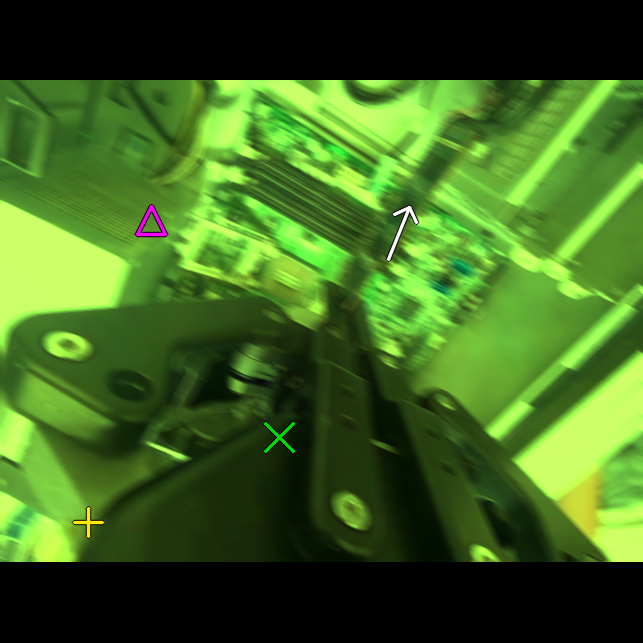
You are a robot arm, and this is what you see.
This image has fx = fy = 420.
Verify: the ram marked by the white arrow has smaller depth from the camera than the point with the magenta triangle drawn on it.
Yes.
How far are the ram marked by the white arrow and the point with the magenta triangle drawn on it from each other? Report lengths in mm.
193
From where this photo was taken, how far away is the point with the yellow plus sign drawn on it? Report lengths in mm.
58
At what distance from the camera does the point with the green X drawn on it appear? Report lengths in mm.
80
